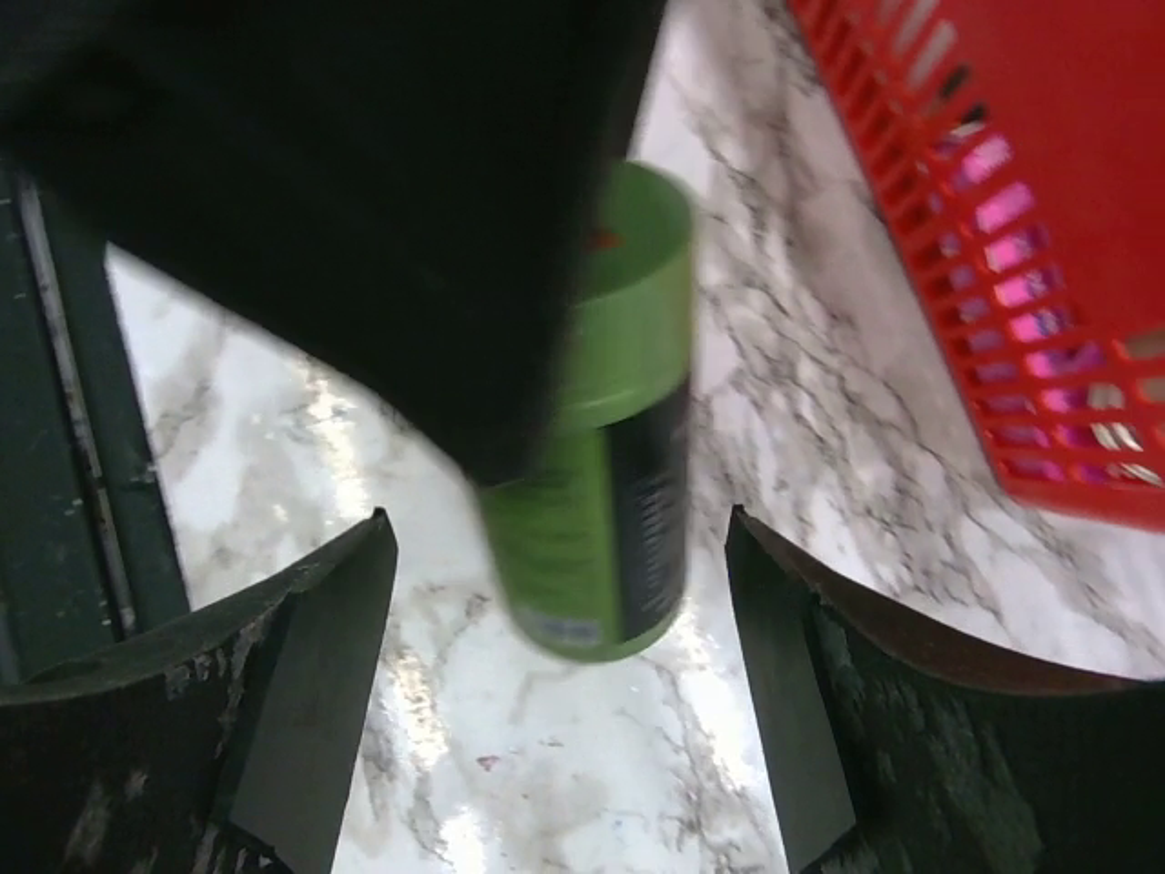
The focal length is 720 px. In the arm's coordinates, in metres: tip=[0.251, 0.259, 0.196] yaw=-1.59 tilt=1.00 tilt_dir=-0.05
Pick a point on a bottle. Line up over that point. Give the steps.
Bottle: at (588, 536)
Going straight down, the gripper lands at: (558, 535)
Offset right in the picture ≈ 0.006 m
Offset up in the picture ≈ -0.001 m
Picture right, in the arm's axes = (cos(yaw), sin(yaw)) = (cos(-1.59), sin(-1.59)) = (-0.019, -1.000)
Picture up, in the arm's axes = (-sin(yaw), cos(yaw)) = (1.000, -0.019)
Move = offset right × picture right + offset up × picture up = 0.006 × (-0.019, -1.000) + (-0.001) × (1.000, -0.019) = (-0.001, -0.006) m
Target = tip + move = (0.251, 0.259) + (-0.001, -0.006) = (0.250, 0.253) m
Distance to move = √((-0.001)² + (-0.006)²) = 0.006 m
Lined up to begin with (within 0.02 m)? 0.006 < 0.02, so yes
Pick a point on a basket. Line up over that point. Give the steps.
Basket: at (1005, 119)
Going straight down, the gripper lands at: (558, 535)
Offset right in the picture ≈ 0.147 m
Offset up in the picture ≈ 0.133 m
Picture right, in the arm's axes = (cos(yaw), sin(yaw)) = (cos(-1.59), sin(-1.59)) = (-0.019, -1.000)
Picture up, in the arm's axes = (-sin(yaw), cos(yaw)) = (1.000, -0.019)
Move = offset right × picture right + offset up × picture up = 0.147 × (-0.019, -1.000) + 0.133 × (1.000, -0.019) = (0.130, -0.150) m
Target = tip + move = (0.251, 0.259) + (0.130, -0.150) = (0.381, 0.109) m
Distance to move = √(0.130² + (-0.150)²) = 0.198 m
Lined up to begin with (within 0.02 m)? 0.198 ≥ 0.02, so no
